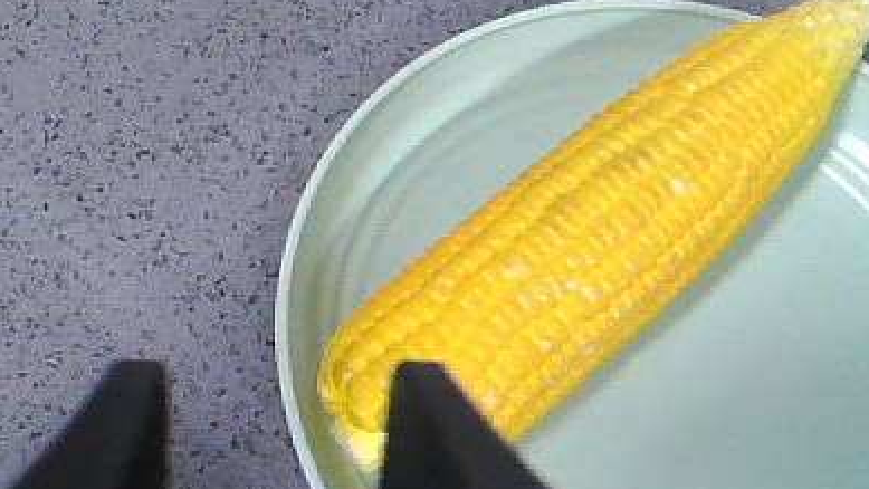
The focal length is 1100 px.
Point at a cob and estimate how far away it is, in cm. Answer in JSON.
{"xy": [573, 257], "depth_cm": 25.6}
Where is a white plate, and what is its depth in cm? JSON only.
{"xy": [785, 452], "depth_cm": 27.9}
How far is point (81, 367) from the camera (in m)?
0.299
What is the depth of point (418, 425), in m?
0.101
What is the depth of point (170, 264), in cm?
31.2
